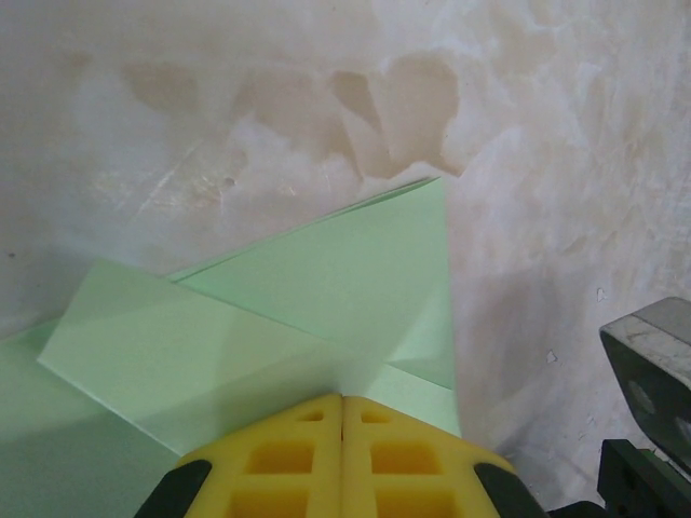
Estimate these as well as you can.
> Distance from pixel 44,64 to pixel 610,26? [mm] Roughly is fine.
Approx. 183 mm.
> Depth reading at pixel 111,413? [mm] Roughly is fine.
Approx. 64 mm.
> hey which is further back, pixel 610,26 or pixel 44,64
Pixel 610,26.
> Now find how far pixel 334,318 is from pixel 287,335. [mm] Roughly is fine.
Approx. 12 mm.
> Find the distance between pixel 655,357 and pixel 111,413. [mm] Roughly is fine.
Approx. 119 mm.
